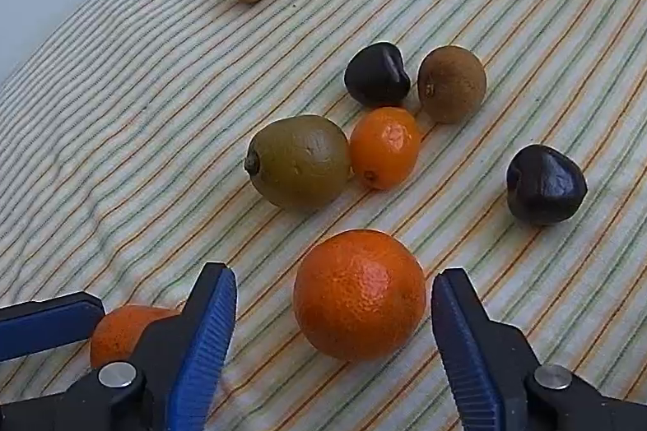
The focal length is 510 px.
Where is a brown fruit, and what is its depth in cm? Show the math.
Pixel: (450, 77)
Edges: (451, 45), (451, 122)
Apparent size = 122 - 45 = 77 px
Real size ~ 2.7 cm
Distance from the camera = focal length * real size / apparent size = 510 * 2.7 / 77 = 17.9 cm
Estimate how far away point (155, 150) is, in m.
0.211
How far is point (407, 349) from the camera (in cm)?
14.2
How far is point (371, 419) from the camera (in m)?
0.133
